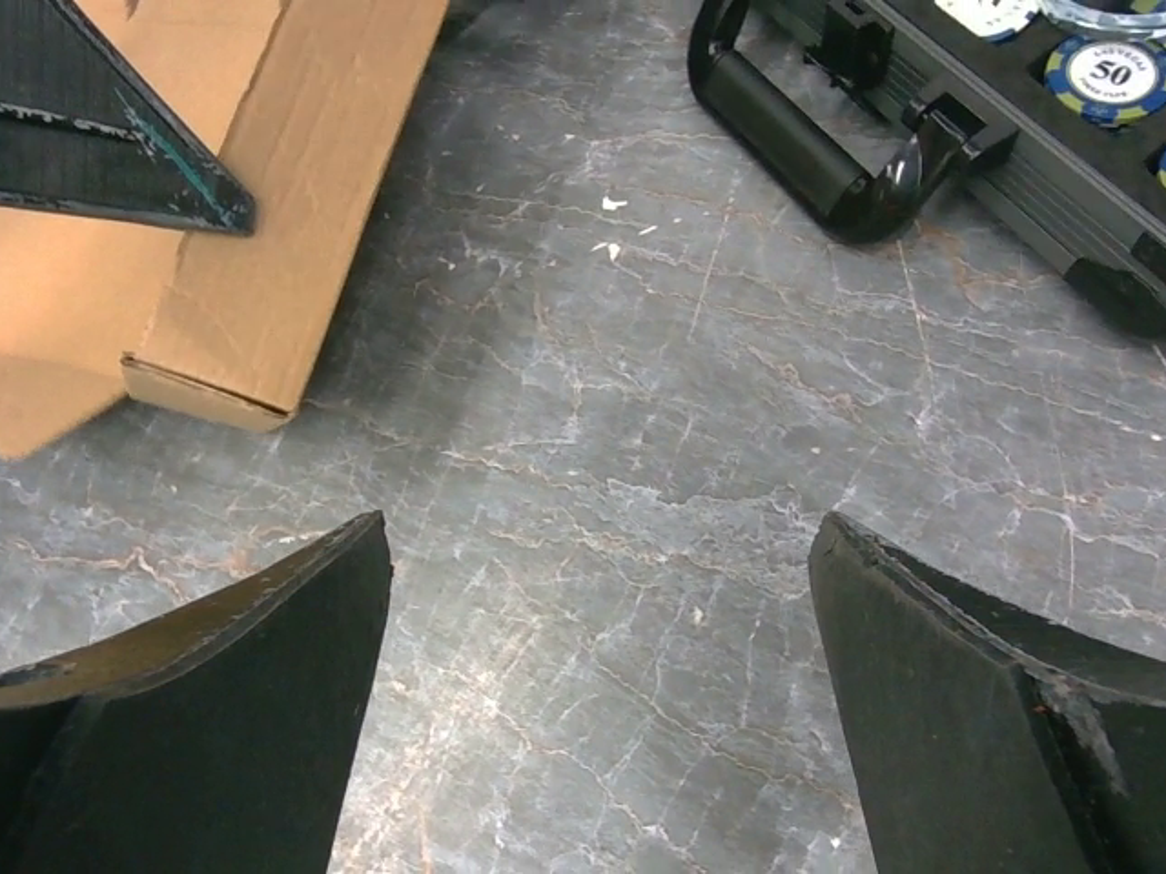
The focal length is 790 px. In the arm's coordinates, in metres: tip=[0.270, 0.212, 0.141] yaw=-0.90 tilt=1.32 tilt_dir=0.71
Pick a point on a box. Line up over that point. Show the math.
Box: at (81, 314)
Spot straight below the gripper: (662, 648)
Gap right in the picture ≈ -0.241 m
Gap up in the picture ≈ 0.140 m
Picture right, in the arm's axes = (cos(yaw), sin(yaw)) = (cos(-0.90), sin(-0.90)) = (0.622, -0.783)
Picture up, in the arm's axes = (-sin(yaw), cos(yaw)) = (0.783, 0.622)
Move = gap right × picture right + gap up × picture up = -0.241 × (0.622, -0.783) + 0.140 × (0.783, 0.622) = (-0.040, 0.276) m
Goal = tip + move = (0.270, 0.212) + (-0.040, 0.276) = (0.230, 0.488) m
Length of the move = √((-0.040)² + 0.276²) = 0.279 m
Lined up already (within 0.02 m)? 0.279 ≥ 0.02, so no
